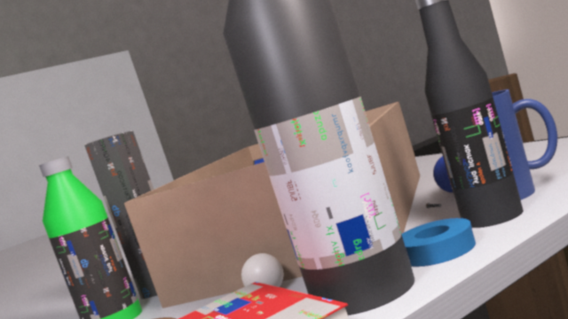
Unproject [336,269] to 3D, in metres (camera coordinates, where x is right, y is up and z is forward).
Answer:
(0.040, -0.083, 0.441)

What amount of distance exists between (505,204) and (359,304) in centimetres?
19.4

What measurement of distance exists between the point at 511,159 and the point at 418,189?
0.750 ft

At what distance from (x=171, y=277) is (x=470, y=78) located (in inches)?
14.24

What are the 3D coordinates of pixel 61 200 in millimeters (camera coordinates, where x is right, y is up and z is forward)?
(-225, -42, 611)

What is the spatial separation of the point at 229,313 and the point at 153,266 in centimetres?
18.7

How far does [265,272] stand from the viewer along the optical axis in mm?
544

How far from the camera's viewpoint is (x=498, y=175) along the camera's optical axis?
0.542 m

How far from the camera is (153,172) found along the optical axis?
2201 millimetres

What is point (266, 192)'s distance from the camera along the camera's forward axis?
57.9cm

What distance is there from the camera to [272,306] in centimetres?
45.1

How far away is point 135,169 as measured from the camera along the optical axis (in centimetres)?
70.0

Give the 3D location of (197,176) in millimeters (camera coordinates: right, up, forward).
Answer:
(-113, -23, 784)

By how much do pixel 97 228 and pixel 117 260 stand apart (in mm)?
42

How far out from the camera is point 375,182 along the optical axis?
17.62 inches

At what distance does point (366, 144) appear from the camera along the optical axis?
447 millimetres

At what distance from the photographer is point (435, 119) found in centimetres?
56.0

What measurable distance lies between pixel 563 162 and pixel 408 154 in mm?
213
